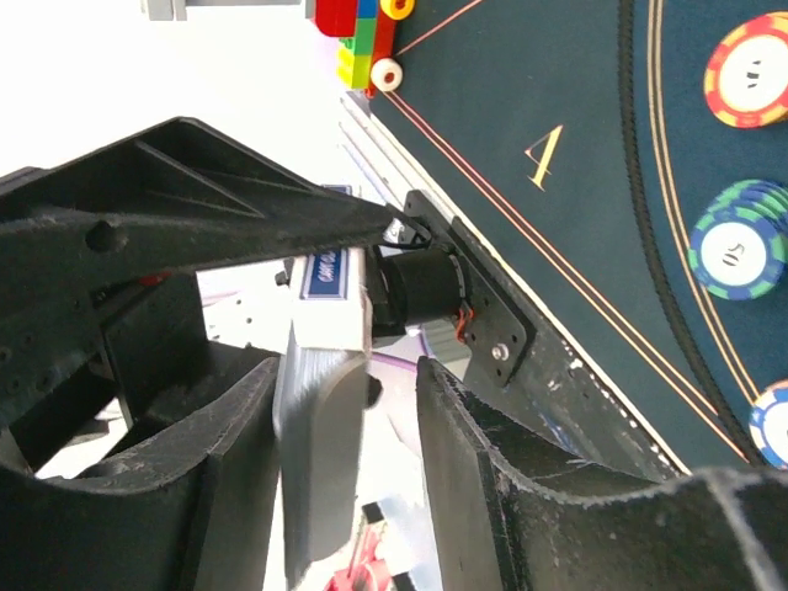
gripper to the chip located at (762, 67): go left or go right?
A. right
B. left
A
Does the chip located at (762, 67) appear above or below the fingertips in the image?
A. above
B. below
A
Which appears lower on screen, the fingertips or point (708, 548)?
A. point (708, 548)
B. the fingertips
A
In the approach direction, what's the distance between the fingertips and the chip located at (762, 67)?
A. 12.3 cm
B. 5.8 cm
A
